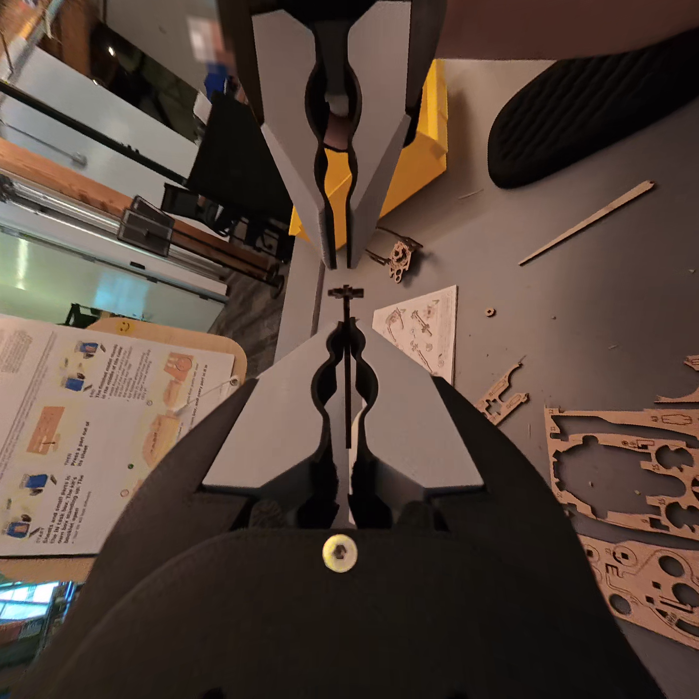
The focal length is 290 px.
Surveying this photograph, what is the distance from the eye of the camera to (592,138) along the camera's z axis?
0.868ft

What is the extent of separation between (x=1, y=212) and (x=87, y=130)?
8.704ft

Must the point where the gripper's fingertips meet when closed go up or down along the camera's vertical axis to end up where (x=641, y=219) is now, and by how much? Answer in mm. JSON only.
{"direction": "up", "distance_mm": 90}

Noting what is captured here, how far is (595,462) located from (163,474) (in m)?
0.274

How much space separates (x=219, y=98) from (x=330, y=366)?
4.336 feet

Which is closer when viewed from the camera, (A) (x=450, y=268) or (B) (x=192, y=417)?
(A) (x=450, y=268)

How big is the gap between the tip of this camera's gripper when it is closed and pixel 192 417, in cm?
38.9

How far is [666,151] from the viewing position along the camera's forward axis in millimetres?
233

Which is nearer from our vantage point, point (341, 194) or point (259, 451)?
point (259, 451)

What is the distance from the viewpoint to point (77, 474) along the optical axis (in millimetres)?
380

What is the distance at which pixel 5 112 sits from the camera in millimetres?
3550

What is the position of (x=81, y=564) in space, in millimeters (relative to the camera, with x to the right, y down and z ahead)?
(-331, 265, 362)

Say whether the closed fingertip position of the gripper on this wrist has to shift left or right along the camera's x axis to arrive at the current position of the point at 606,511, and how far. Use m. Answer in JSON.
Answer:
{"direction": "right", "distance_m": 0.180}

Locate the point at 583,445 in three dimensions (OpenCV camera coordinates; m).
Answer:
(0.178, 0.073, 0.224)

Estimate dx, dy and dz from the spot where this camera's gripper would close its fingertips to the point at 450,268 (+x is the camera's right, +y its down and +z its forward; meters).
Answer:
(0.128, -0.087, 0.215)

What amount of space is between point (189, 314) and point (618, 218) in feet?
15.899

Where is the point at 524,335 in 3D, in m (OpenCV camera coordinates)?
(0.167, -0.013, 0.279)

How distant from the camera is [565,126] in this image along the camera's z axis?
28.2 cm

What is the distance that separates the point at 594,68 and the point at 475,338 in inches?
10.62

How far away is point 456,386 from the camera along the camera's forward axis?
32.0 centimetres

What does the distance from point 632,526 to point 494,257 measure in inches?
10.13

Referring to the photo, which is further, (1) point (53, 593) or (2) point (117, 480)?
(1) point (53, 593)

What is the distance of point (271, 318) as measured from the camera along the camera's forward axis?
2760mm

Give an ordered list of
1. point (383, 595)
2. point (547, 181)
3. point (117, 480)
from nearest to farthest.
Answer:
point (383, 595) → point (547, 181) → point (117, 480)

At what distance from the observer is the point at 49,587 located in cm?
386.4

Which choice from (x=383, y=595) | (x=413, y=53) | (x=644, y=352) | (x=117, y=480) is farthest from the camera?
(x=117, y=480)

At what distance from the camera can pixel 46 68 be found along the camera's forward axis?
3890mm
